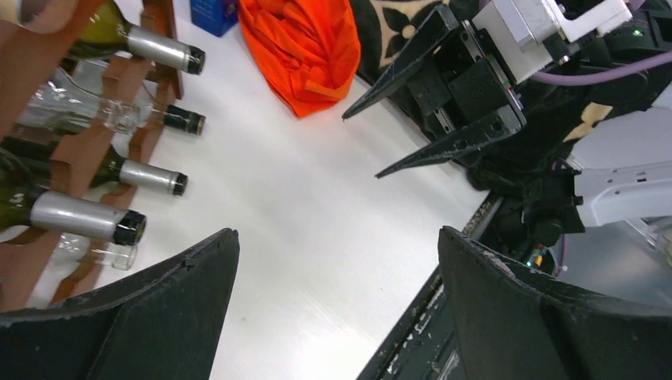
**Question:** How is the dark wine bottle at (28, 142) positioned relative to the gripper's fingertips? Answer with x, y, z in cm, where the camera axes are x right, y down, z forward.
**Answer:** -27.5, -6.2, 15.0

